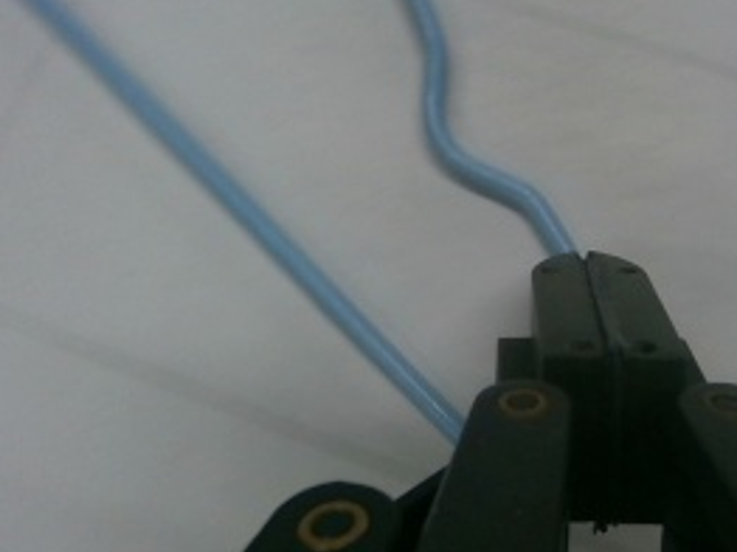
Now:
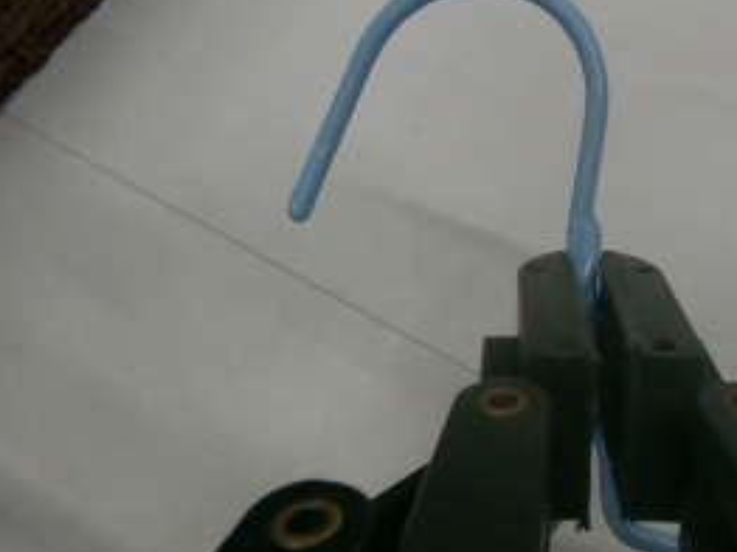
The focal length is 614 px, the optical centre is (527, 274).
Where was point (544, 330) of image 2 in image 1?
on the gripper
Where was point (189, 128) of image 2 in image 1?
out of view
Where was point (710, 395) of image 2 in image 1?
on the gripper
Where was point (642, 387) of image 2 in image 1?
on the gripper
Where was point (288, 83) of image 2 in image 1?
out of view
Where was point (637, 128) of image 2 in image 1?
out of view
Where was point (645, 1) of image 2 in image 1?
out of view
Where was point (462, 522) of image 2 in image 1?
on the gripper
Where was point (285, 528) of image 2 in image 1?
on the gripper
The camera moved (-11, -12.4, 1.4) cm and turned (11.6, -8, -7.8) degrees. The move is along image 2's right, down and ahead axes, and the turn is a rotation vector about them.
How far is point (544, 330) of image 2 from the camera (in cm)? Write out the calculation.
Same point in image 1: it moves with the camera, so can't triangulate
Estimated depth ≈ 8.2 cm
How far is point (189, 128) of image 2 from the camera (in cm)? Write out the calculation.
Same point in image 1: out of view, so can't triangulate
Estimated depth ≈ 20.5 cm
